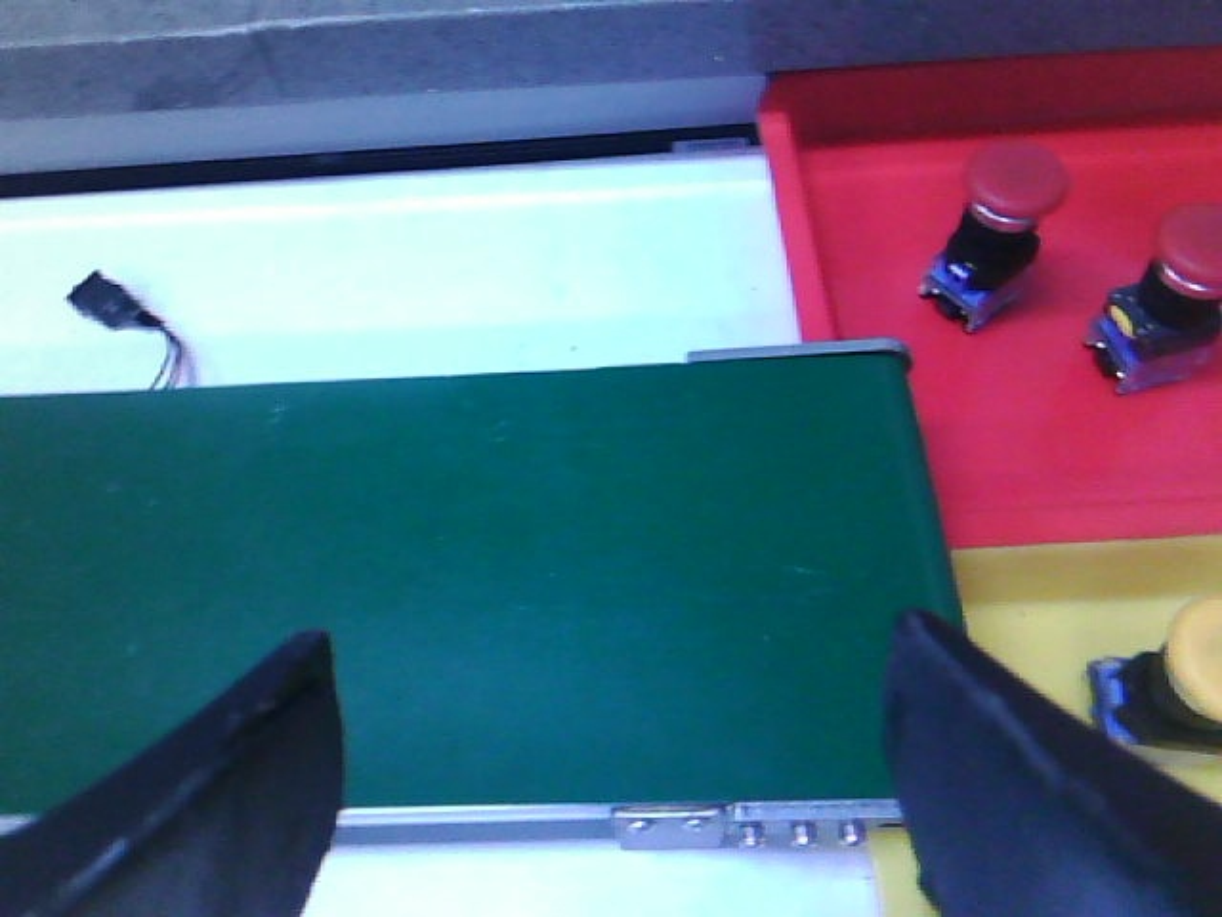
If you pan a magnifier downward starting at the photo's top edge, which of the yellow mushroom-capped pushbutton or the red button at <1012, 176> does it pass over first?
Answer: the red button
Taking image rows numbered from the top, is the row of the red button at <1012, 176> minus the row of the yellow mushroom-capped pushbutton positive or negative?
Answer: negative
